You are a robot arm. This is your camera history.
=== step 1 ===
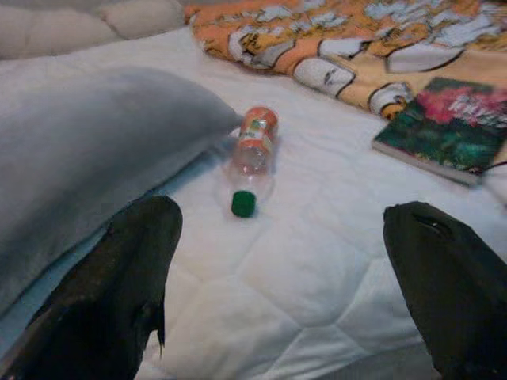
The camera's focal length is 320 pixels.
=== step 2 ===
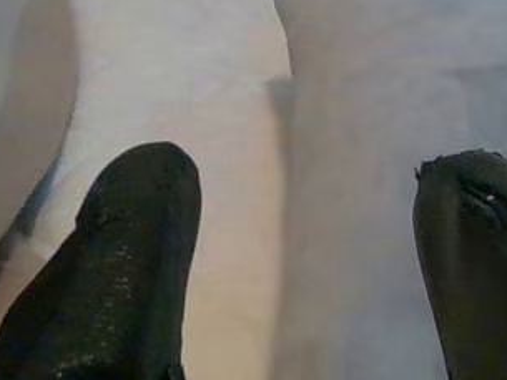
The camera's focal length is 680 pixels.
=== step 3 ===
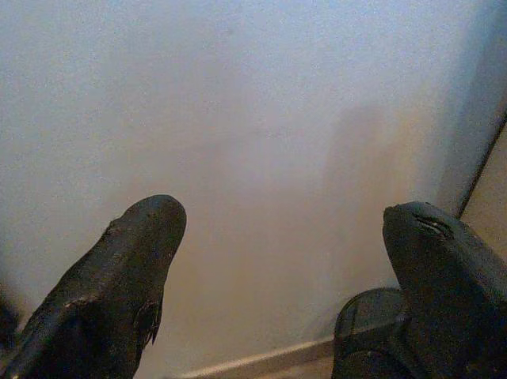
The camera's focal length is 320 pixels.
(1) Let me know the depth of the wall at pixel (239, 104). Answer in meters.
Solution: 0.389 metres
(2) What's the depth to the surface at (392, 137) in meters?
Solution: 0.482 metres
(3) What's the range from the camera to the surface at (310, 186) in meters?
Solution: 0.500 metres
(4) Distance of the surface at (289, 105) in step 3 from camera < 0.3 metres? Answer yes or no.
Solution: no
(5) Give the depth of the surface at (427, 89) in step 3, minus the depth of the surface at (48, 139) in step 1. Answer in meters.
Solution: 0.138 metres
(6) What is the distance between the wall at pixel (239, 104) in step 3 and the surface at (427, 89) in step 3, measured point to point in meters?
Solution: 0.263 metres
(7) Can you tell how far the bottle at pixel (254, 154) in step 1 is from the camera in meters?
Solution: 0.431 metres
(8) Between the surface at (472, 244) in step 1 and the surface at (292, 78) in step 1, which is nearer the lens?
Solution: the surface at (472, 244) in step 1
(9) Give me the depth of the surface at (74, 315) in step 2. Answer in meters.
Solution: 0.065 metres
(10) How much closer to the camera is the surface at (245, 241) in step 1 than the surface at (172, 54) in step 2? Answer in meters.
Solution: 0.213 metres
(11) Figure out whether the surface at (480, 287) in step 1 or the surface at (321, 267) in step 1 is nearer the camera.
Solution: the surface at (480, 287) in step 1
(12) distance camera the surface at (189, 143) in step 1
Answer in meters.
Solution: 0.414 metres
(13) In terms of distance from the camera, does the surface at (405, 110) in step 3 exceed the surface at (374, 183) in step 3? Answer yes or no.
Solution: no
